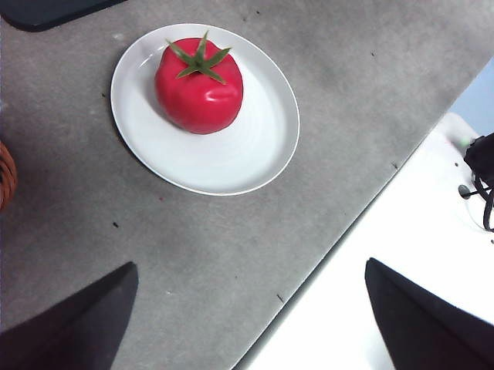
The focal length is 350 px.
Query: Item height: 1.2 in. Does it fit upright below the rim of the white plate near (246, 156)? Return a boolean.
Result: false
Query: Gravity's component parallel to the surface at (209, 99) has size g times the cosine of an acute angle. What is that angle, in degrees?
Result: 54
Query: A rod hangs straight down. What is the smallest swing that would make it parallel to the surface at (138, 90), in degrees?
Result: 77
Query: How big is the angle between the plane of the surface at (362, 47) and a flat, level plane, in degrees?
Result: 0
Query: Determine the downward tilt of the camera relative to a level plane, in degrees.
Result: 63
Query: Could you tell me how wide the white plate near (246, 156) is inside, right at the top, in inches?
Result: 6.9
